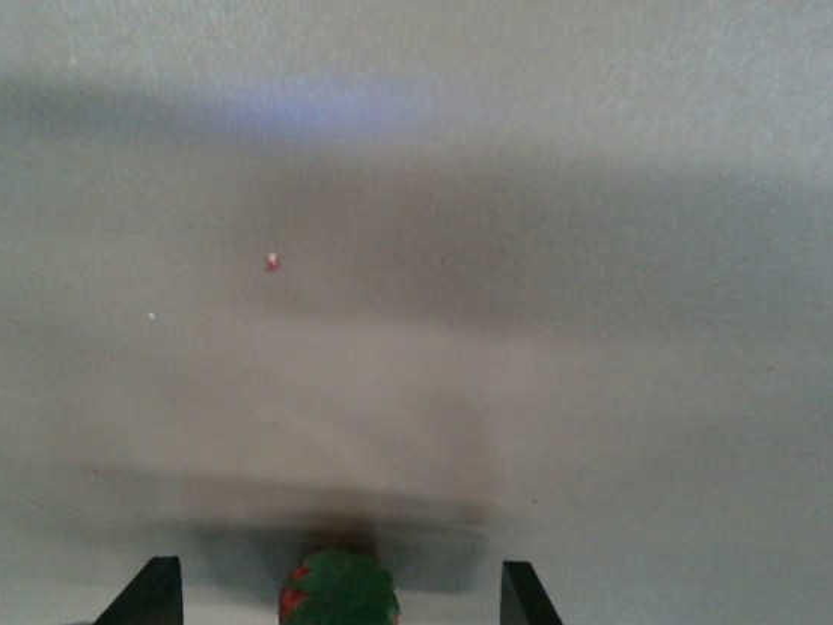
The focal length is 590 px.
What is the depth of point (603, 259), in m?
0.124
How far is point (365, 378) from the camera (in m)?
0.135
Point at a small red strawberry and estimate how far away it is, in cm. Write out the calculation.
Pixel: (339, 610)
Edges: (279, 617), (398, 617)
Span in the image = 398 − 279 = 119 px
Actual span ≈ 2.9 cm
Depth = focal length × actual span ÷ span in the image = 590 × 2.9 ÷ 119 = 14.4 cm
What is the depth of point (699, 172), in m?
0.117
